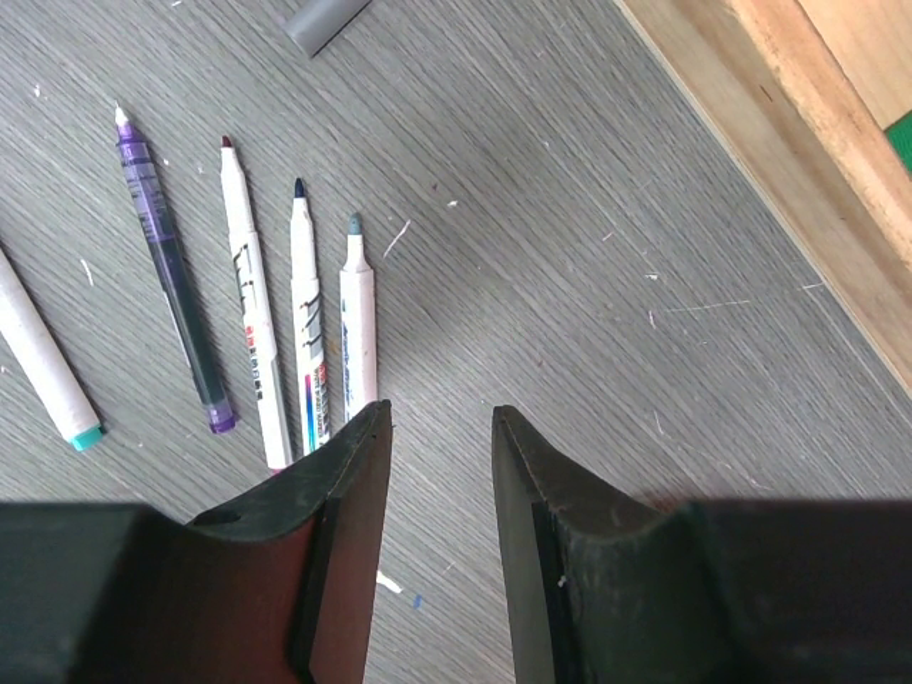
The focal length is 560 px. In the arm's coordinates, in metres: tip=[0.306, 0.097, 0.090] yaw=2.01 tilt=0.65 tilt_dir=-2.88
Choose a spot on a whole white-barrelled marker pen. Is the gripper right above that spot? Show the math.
Whole white-barrelled marker pen: at (242, 234)
Going straight down, the gripper lands at: (416, 347)
Gap right in the image ~ -0.062 m
Gap up in the image ~ 0.046 m
Image right, in the arm's axes = (cos(yaw), sin(yaw)) = (cos(2.01), sin(2.01)) = (-0.425, 0.905)
Image up, in the arm's axes = (-sin(yaw), cos(yaw)) = (-0.905, -0.425)
Move = gap right * image right + gap up * image up = -0.062 * (-0.425, 0.905) + 0.046 * (-0.905, -0.425) = (-0.015, -0.076) m
New position = tip + move = (0.306, 0.097) + (-0.015, -0.076) = (0.291, 0.021) m
Distance to move = sqrt((-0.015)**2 + (-0.076)**2) = 0.077 m
Lined up (within 0.02 m)? 0.077 >= 0.02, so no
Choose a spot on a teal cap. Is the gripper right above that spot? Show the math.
Teal cap: at (90, 438)
Going straight down, the gripper lands at: (416, 347)
Gap right in the image ~ -0.126 m
Gap up in the image ~ -0.030 m
Image right, in the arm's axes = (cos(yaw), sin(yaw)) = (cos(2.01), sin(2.01)) = (-0.425, 0.905)
Image up, in the arm's axes = (-sin(yaw), cos(yaw)) = (-0.905, -0.425)
Move = gap right * image right + gap up * image up = -0.126 * (-0.425, 0.905) + (-0.030) * (-0.905, -0.425) = (0.081, -0.101) m
New position = tip + move = (0.306, 0.097) + (0.081, -0.101) = (0.387, -0.004) m
Distance to move = sqrt(0.081**2 + (-0.101)**2) = 0.129 m
Lined up (within 0.02 m)? 0.129 >= 0.02, so no
